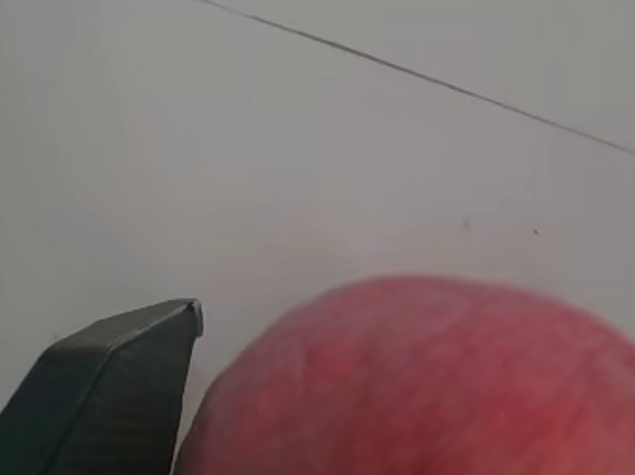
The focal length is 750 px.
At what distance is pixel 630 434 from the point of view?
7.8 centimetres

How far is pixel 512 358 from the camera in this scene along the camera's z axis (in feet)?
0.243

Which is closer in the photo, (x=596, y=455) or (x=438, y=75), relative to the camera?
(x=596, y=455)

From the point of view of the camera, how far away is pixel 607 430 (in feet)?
0.245

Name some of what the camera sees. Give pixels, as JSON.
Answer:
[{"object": "tabletop", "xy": [59, 145]}]

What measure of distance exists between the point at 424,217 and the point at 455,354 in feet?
0.210

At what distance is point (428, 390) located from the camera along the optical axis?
69 mm

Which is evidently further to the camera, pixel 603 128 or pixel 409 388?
pixel 603 128

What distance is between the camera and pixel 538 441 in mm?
67

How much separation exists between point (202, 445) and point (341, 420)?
0.018 m

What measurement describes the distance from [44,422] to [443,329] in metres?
0.039

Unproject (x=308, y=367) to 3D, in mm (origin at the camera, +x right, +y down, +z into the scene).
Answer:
(-1, 13, 75)

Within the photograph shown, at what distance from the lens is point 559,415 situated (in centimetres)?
7.1

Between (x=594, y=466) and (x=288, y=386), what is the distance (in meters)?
0.031

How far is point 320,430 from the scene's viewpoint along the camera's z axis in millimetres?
71

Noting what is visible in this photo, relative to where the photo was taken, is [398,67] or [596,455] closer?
[596,455]

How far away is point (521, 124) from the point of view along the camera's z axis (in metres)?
0.144

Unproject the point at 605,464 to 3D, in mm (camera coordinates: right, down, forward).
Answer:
(29, 23, 72)
